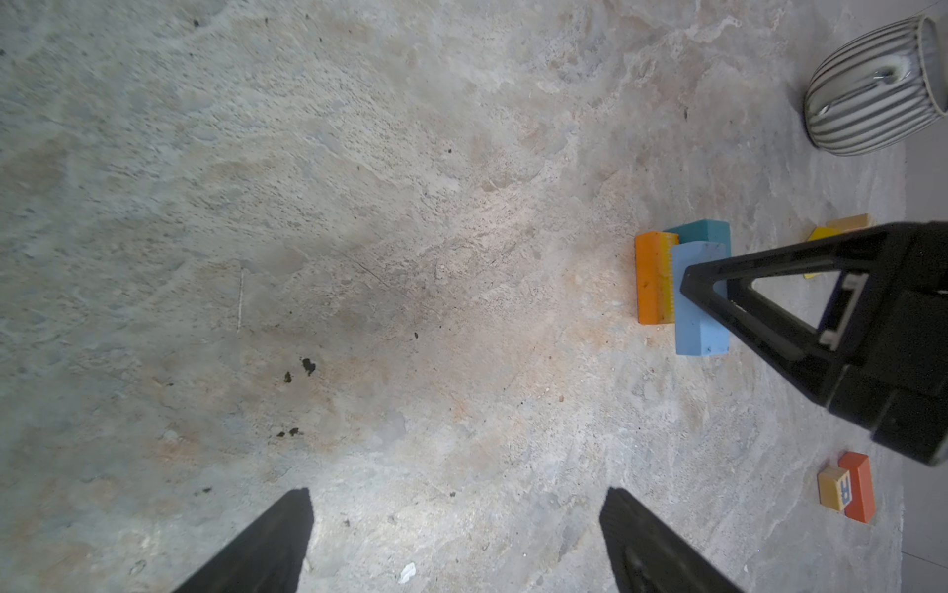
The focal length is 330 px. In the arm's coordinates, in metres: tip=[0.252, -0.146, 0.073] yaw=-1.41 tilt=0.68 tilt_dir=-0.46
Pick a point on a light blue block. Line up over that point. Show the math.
Light blue block: pixel (694, 331)
Spot straight below the gripper: (391, 443)
Error right in the picture ≈ 0.160 m
Error up in the picture ≈ 0.048 m
Picture right, in the arm's axes = (cos(yaw), sin(yaw)) = (cos(-1.41), sin(-1.41)) = (0.160, -0.987)
Picture up, in the arm's axes = (-sin(yaw), cos(yaw)) = (0.987, 0.160)
Move = error right × picture right + error up × picture up = 0.160 × (0.160, -0.987) + 0.048 × (0.987, 0.160) = (0.073, -0.150) m
Goal = tip + move = (0.252, -0.146) + (0.073, -0.150) = (0.325, -0.296) m
Distance to move = √(0.073² + (-0.150)²) = 0.167 m
Lined up to begin with (within 0.02 m)? 0.167 ≥ 0.02, so no
